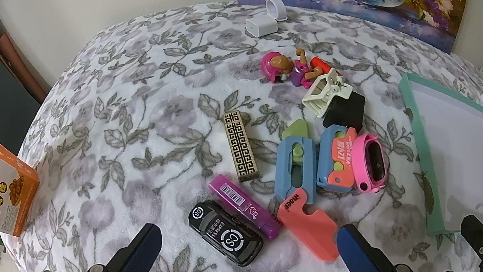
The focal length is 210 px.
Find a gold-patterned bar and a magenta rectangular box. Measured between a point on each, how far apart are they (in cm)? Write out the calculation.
Gold-patterned bar: at (242, 153), depth ≈ 20.7 cm
Magenta rectangular box: at (232, 195), depth ≈ 19.4 cm
Gap across the image ≈ 4.0 cm
Depth gap = 20.7 - 19.4 = 1.3 cm
Total distance = sqrt(gap across the image^2 + depth gap^2) = sqrt(4.0^2 + 1.3^2) = 4.2 cm
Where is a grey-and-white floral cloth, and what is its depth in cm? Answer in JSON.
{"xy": [125, 144], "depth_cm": 24.2}
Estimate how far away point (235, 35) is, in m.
0.322
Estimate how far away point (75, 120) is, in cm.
28.0
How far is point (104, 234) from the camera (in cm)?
19.4
